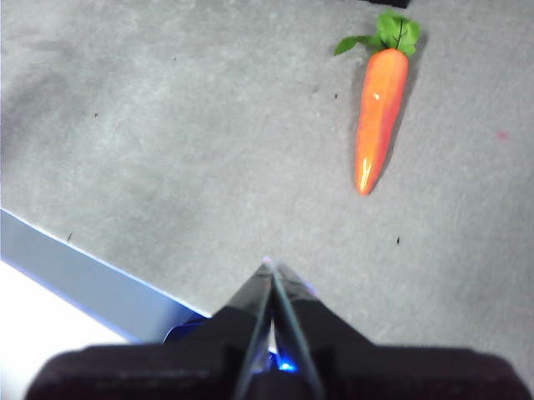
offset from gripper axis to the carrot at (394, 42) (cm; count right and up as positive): 11.8, 8.2
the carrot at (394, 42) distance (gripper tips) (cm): 31.8
